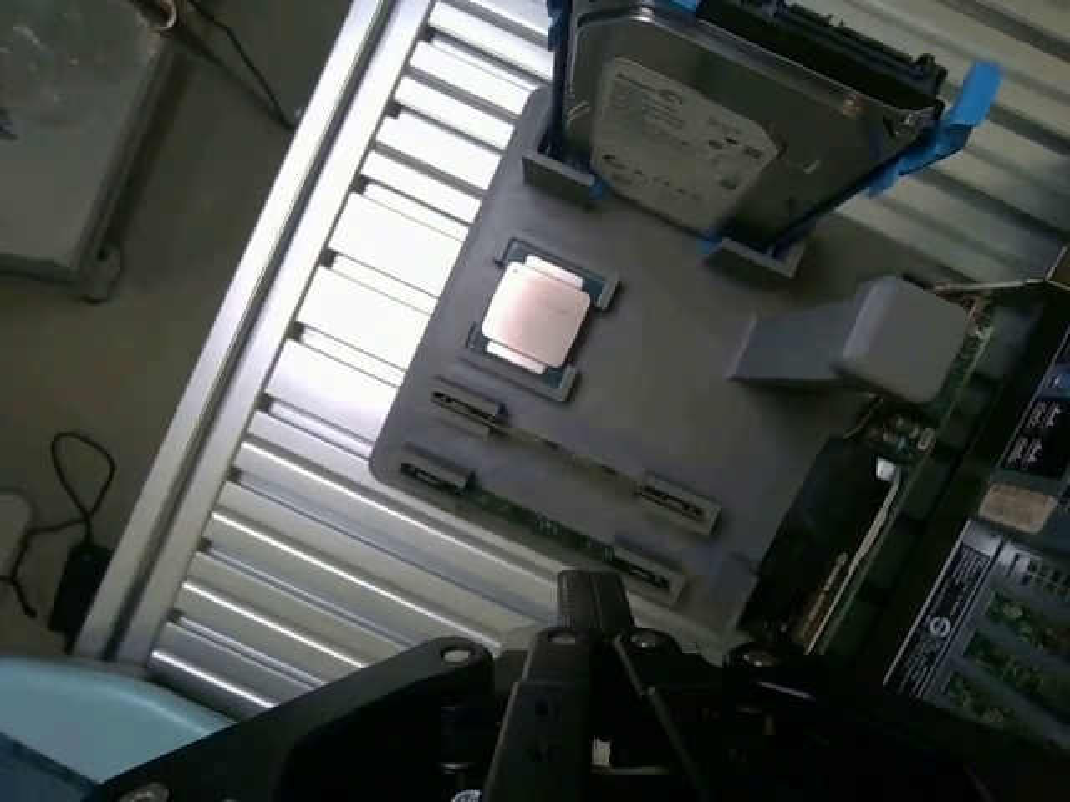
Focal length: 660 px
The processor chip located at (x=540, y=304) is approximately 4.2 cm in width.
